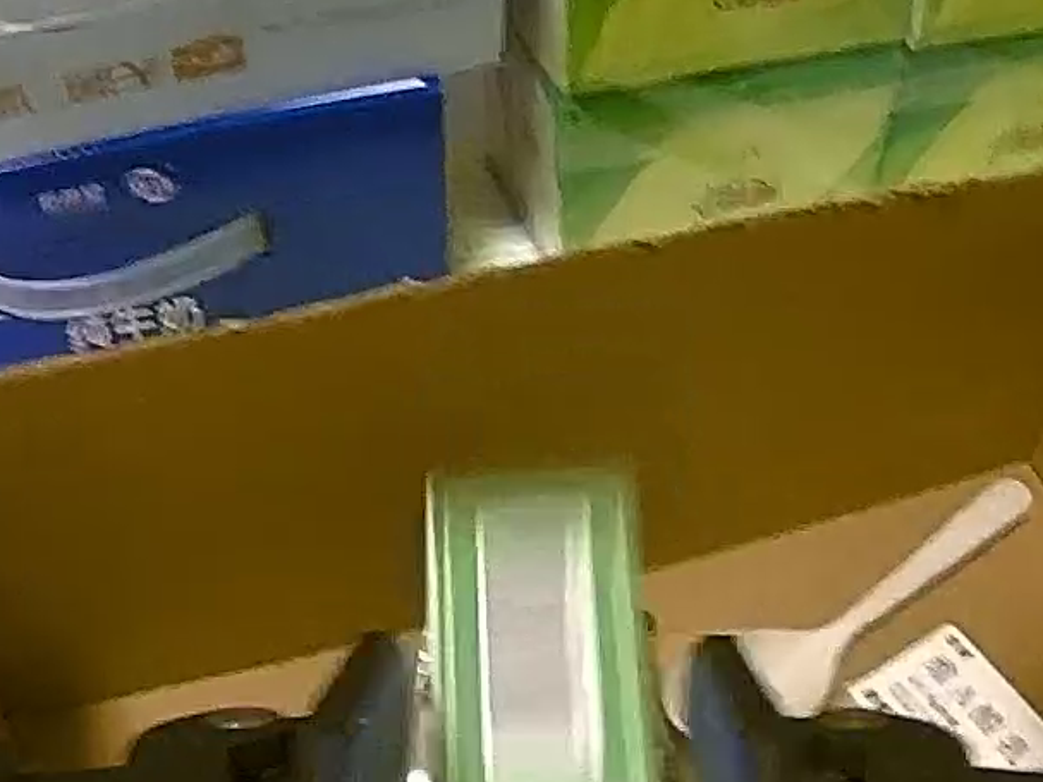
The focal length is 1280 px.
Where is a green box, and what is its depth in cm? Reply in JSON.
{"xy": [554, 734], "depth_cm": 12.5}
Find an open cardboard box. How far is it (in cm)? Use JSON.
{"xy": [499, 373], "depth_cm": 29.2}
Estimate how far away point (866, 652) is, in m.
0.358
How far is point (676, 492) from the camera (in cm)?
34.9
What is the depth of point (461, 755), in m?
0.124
